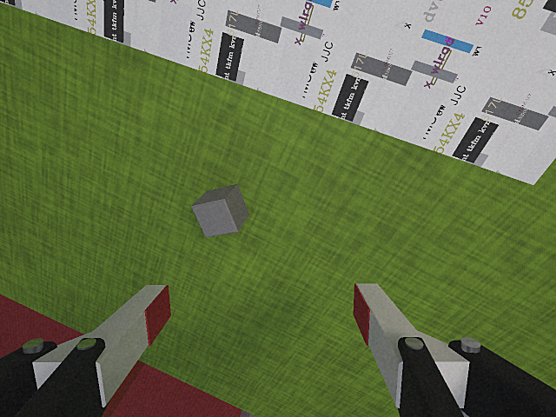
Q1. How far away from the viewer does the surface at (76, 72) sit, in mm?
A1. The depth is 152 mm.

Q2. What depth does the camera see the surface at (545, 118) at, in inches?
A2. It's roughly 4.7 in from the lens.

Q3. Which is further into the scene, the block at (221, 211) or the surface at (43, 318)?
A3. Looks like the surface at (43, 318).

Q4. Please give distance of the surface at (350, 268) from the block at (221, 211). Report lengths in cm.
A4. I get 8.2 cm.

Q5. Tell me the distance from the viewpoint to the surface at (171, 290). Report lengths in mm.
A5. It's about 212 mm away.

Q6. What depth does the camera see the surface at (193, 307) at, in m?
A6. Somewhere near 0.215 m.

